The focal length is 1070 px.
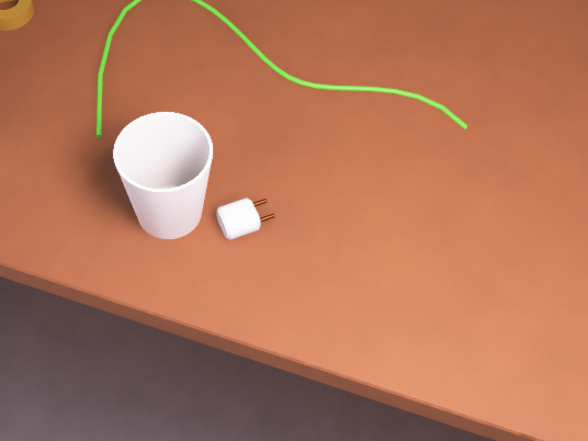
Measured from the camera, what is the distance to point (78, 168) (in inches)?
42.95

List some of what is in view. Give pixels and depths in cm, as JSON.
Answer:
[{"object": "plug", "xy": [240, 217], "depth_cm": 103.7}]

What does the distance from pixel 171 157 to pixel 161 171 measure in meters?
0.022

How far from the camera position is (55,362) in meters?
1.635

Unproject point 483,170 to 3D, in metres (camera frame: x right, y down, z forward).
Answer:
(0.196, -0.052, 1.109)

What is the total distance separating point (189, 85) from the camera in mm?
1155

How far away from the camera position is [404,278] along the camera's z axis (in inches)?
40.83

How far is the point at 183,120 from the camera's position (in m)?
1.004

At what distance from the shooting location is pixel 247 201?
1.048 m

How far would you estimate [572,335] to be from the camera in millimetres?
1011

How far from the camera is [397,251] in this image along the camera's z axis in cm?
105.3

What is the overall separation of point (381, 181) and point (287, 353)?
216mm

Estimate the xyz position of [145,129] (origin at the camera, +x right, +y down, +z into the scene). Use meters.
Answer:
(-0.140, -0.085, 1.011)
